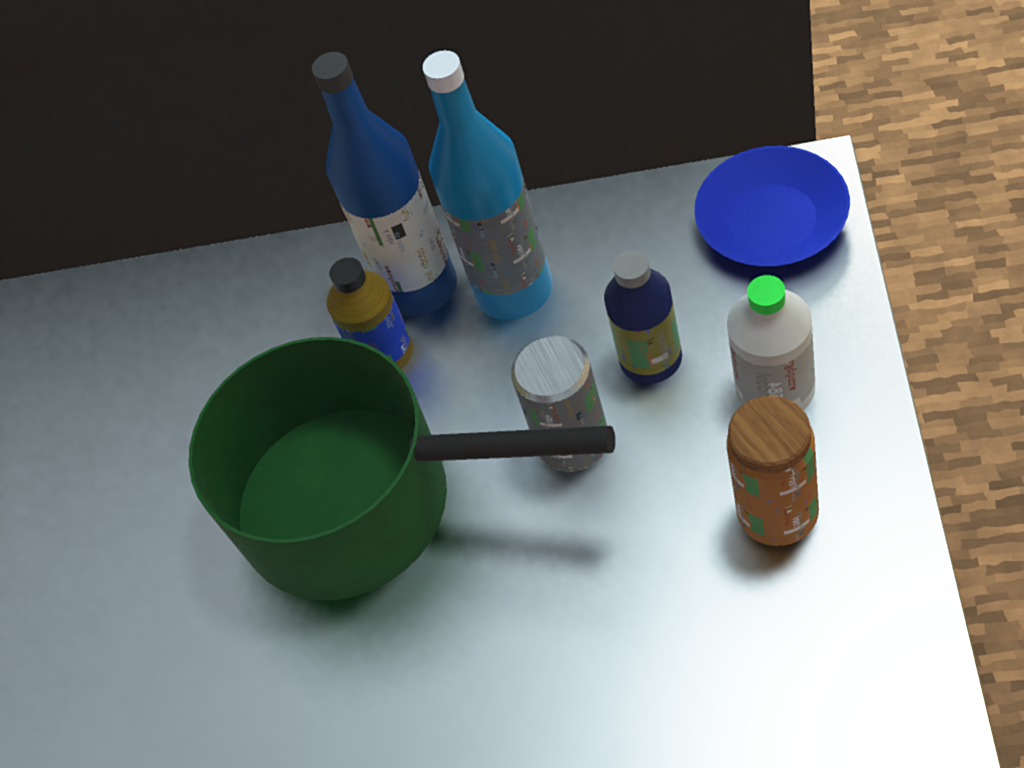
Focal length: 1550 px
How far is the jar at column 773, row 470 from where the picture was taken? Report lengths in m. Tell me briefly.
1.17 meters.
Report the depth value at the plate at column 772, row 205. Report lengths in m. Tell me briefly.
Maybe 1.47 meters.
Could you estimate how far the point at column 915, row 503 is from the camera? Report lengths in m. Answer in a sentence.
The camera is 1.28 meters from the point at column 915, row 503.
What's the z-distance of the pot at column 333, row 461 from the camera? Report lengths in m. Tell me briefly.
Depth: 1.41 meters.
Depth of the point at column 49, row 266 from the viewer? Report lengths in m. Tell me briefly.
2.14 meters, roughly.
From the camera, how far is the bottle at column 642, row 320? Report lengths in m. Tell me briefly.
Approximately 1.31 meters.
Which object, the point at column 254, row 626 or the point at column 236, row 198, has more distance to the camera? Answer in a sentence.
My answer is the point at column 236, row 198.
